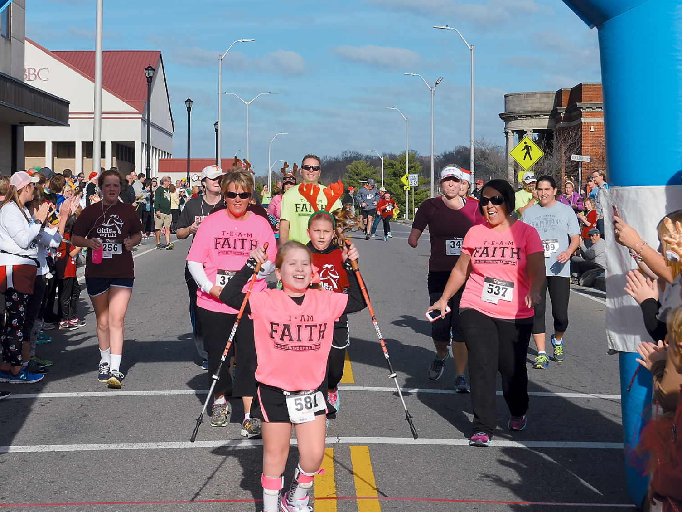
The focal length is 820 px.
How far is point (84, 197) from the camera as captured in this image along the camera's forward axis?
54.2ft

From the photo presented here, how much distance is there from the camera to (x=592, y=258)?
15.9m

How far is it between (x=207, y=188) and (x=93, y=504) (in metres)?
4.12

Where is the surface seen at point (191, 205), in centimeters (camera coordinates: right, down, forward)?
(-151, -51, 820)

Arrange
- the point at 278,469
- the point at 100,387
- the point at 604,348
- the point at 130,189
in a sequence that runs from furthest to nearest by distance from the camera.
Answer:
the point at 130,189, the point at 604,348, the point at 100,387, the point at 278,469

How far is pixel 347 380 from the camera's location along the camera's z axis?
7.92m

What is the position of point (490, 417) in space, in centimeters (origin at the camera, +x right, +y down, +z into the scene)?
(106, 115, 583)

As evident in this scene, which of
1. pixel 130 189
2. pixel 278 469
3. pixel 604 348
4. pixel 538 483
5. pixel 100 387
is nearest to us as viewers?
pixel 278 469

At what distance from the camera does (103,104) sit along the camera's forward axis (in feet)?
210

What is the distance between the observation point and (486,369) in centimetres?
595

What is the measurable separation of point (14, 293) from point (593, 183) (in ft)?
42.1

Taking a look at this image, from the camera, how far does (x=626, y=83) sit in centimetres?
462

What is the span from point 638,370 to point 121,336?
4.76 meters

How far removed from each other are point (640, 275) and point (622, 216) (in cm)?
68

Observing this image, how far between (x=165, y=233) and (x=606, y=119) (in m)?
20.7

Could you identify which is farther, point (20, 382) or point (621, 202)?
point (20, 382)

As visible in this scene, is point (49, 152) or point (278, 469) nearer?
point (278, 469)

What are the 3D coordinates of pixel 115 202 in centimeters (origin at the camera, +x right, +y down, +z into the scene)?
(-224, -53, 802)

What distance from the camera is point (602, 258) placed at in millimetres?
15322

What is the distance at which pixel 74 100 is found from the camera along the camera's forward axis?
212 ft

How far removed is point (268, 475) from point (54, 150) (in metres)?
65.2

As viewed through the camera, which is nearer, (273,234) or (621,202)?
(621,202)

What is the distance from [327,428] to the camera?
623 centimetres
